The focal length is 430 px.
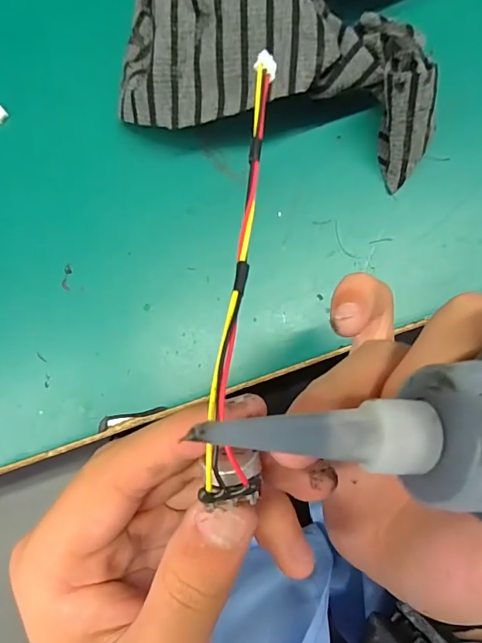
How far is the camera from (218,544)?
4.10 inches

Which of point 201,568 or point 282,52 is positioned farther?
point 282,52

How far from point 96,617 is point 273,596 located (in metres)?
0.205

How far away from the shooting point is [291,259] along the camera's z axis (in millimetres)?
249

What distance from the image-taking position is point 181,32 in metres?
0.224

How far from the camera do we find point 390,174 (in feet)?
0.803

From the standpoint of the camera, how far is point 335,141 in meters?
0.253

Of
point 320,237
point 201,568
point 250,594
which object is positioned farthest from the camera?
point 250,594

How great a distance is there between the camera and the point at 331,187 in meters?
0.252

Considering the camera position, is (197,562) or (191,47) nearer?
(197,562)

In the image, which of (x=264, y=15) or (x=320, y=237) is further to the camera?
(x=320, y=237)

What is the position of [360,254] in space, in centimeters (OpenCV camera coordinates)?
(6.6, -3.3, 24.6)

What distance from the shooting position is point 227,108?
0.735ft

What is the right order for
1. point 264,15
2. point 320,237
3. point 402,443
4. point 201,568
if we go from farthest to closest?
point 320,237
point 264,15
point 201,568
point 402,443

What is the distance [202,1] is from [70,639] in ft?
0.833

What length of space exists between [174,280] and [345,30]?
0.462 feet

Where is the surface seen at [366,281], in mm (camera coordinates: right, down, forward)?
(42, -11, 149)

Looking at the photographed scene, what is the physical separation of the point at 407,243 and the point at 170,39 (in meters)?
0.151

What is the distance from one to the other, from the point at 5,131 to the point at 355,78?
0.608ft

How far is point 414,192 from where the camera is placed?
0.250m

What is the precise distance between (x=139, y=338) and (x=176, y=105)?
11.5 centimetres

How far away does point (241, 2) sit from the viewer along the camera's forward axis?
0.216 meters

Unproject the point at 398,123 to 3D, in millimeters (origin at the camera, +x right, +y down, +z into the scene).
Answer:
(75, -90, 226)
